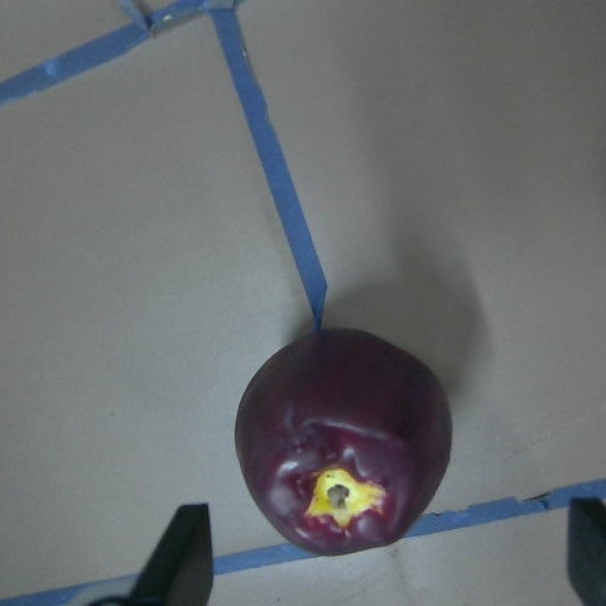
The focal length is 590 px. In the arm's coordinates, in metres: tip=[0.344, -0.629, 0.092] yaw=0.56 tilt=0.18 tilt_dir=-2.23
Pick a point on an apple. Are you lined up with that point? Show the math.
Apple: at (344, 419)
Going straight down, the gripper lands at: (394, 465)
Offset right in the image ≈ -0.017 m
Offset up in the image ≈ 0.015 m
Image right, in the arm's axes = (cos(yaw), sin(yaw)) = (cos(0.56), sin(0.56)) = (0.847, 0.531)
Image up, in the arm's axes = (-sin(yaw), cos(yaw)) = (-0.531, 0.847)
Move = offset right * image right + offset up * image up = -0.017 * (0.847, 0.531) + 0.015 * (-0.531, 0.847) = (-0.022, 0.004) m
Goal = tip + move = (0.344, -0.629) + (-0.022, 0.004) = (0.322, -0.625) m
Length of the move = sqrt((-0.022)^2 + 0.004^2) = 0.022 m
Lined up (within 0.02 m)? 0.022 >= 0.02, so no
